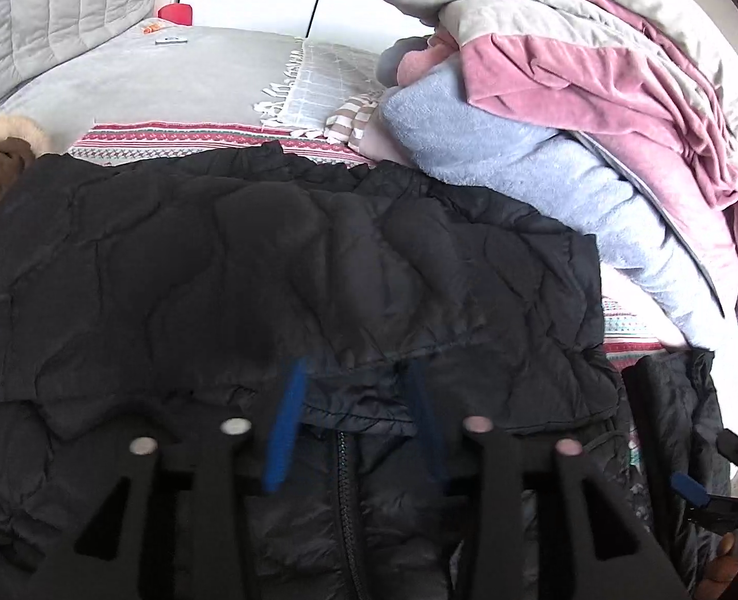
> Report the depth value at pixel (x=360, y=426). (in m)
0.157 meters
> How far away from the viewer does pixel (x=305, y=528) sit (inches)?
4.8 inches
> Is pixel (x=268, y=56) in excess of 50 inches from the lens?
no
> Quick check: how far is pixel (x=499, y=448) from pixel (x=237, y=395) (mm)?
128 millimeters
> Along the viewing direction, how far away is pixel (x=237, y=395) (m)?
0.148 meters
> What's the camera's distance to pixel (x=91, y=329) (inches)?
5.1 inches
